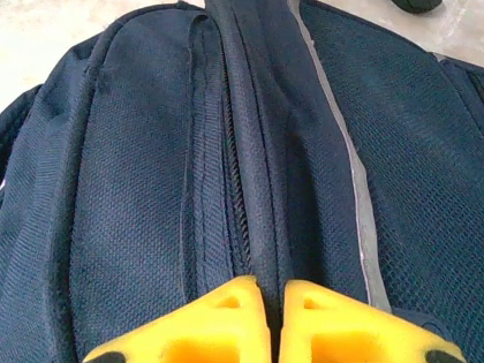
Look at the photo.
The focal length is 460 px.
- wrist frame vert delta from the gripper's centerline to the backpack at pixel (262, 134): 20 millimeters up
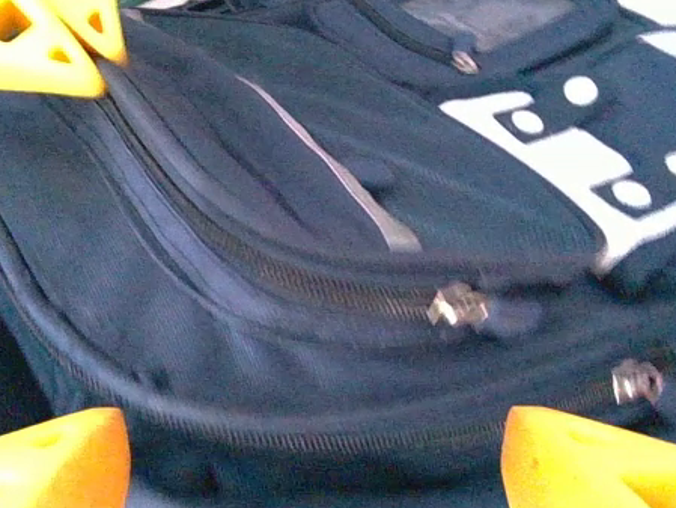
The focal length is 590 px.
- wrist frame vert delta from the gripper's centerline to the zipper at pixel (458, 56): 11 millimeters up
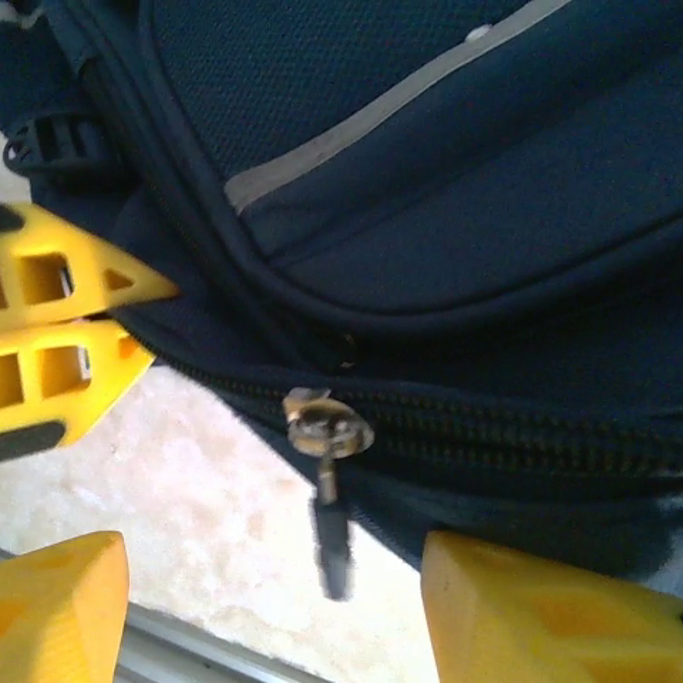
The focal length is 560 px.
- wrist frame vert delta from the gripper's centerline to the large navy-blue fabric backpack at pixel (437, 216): 48 millimeters up
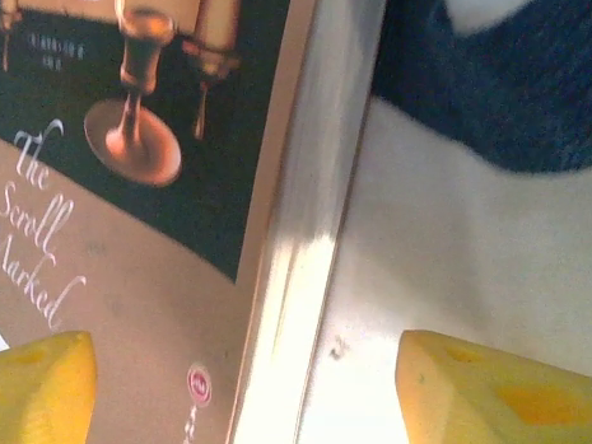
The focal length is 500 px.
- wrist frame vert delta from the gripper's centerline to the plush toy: 48 millimeters up
